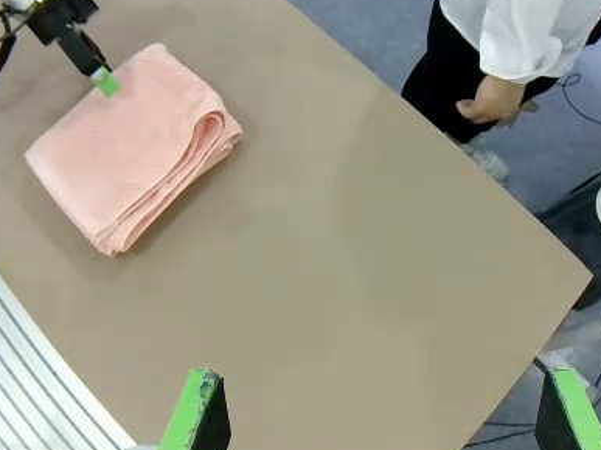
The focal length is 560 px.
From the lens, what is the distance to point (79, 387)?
0.80 m

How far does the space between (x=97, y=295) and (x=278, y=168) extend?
298 mm

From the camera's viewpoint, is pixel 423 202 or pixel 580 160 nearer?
pixel 423 202

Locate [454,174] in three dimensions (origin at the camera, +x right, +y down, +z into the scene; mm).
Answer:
(217, -73, 773)

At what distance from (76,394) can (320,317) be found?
1.345 feet

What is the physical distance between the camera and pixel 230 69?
2.659ft

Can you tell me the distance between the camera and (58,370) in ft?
2.63

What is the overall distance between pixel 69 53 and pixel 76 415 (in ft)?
1.72

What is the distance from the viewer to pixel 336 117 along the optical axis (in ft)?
2.60

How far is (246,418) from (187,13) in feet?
2.01

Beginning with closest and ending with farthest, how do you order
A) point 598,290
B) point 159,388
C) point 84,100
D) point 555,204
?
point 159,388, point 84,100, point 598,290, point 555,204

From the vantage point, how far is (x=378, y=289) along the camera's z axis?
0.72 m

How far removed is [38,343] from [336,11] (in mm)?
1555

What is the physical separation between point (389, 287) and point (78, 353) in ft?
1.36

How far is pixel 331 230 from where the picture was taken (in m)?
0.74

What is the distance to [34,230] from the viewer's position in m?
0.72

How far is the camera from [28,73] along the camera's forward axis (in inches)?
31.55

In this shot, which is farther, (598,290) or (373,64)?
(373,64)

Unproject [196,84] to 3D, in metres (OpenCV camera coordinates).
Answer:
(-0.142, -0.188, 0.732)

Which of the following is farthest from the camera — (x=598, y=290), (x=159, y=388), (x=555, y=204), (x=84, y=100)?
(x=555, y=204)

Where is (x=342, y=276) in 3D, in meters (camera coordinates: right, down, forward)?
(0.054, 0.067, 0.720)

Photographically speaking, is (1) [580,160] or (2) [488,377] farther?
(1) [580,160]

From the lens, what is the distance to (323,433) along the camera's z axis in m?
0.66
